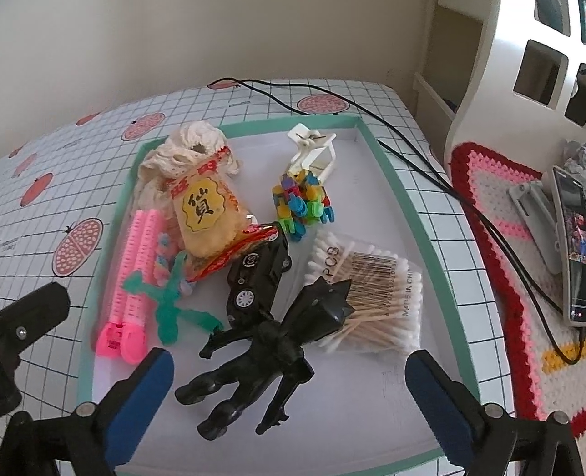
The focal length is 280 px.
How far is the point at (280, 463) from where the picture was taken?
(A) 3 inches
(B) 5 inches
(B)
How far is the point at (202, 34) from where the picture was taken?
(A) 48 inches
(B) 27 inches
(C) 16 inches
(D) 84 inches
(C)
How far is the point at (303, 395) from where the picture was taken?
(A) 6 inches
(B) 2 inches
(C) 3 inches
(A)
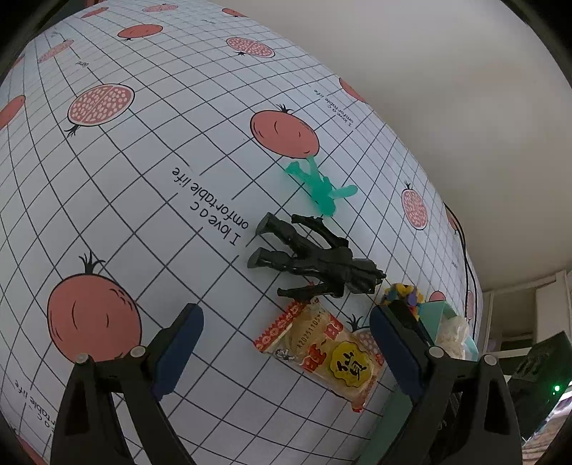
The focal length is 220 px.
How far is the point at (415, 208) from where the picture was taken?
(A) 10 inches
(B) 16 inches
(A)
How far is the point at (255, 100) from where the picture was taken?
(A) 12 inches
(B) 36 inches
(C) 7 inches
(D) 21 inches
(C)
How far is the point at (276, 289) from where the picture was taken?
(A) 6 inches
(B) 4 inches
(A)
